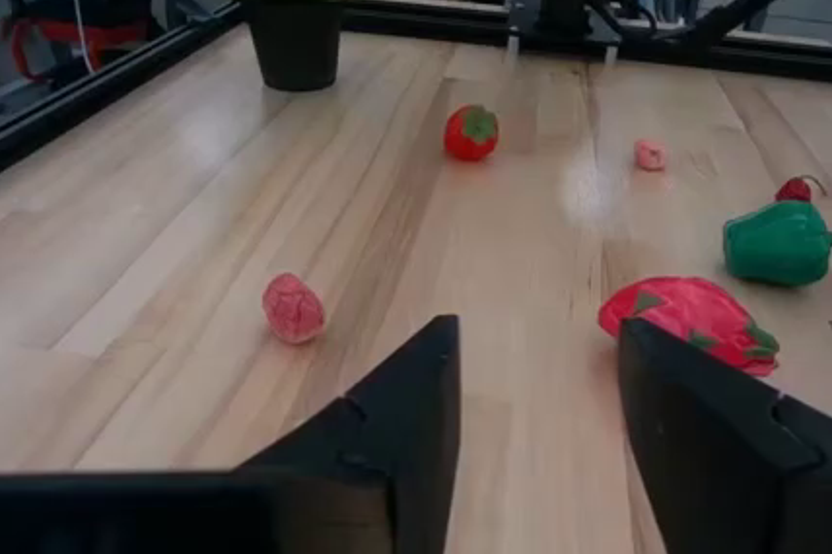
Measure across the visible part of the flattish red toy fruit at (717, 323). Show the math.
Real size ≈ 7.2 cm
Opposite edges: (612, 294), (777, 340)
Size in the image = √((777 - 612)² + (340 - 294)²) = 171 px
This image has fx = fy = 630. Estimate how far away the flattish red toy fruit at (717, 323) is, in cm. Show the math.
Depth = focal length × real size / size in the image = 630 × 7.2 / 171 = 26.5 cm
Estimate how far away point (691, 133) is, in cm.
54.2
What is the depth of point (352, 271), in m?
0.34
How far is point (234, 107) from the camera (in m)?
0.51
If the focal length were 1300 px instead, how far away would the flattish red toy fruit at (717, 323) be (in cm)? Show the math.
Depth = focal length × real size / size in the image = 1300 × 7.2 / 171 = 54.7 cm
